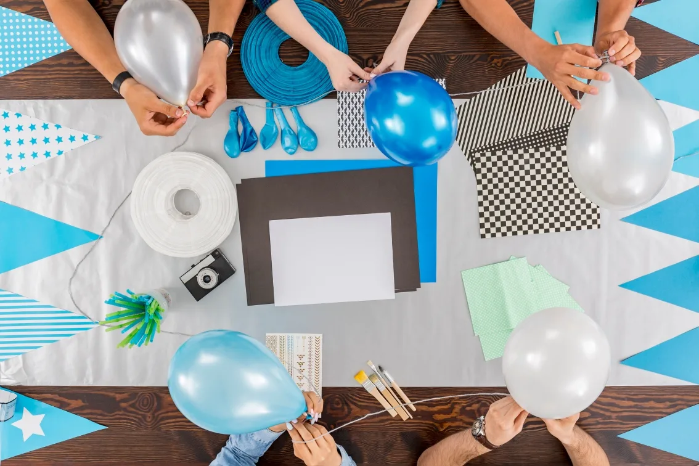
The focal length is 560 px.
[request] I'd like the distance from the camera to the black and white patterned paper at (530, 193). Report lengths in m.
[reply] 1.38 m
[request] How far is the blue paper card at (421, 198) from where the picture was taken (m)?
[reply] 1.38 m
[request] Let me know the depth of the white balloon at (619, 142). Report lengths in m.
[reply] 1.09 m
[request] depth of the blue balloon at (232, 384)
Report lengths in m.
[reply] 1.09 m
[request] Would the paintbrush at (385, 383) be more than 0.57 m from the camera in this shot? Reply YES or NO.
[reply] YES
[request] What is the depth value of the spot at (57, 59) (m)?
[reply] 1.39 m
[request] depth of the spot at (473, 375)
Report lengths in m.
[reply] 1.39 m
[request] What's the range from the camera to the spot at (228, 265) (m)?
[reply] 1.38 m
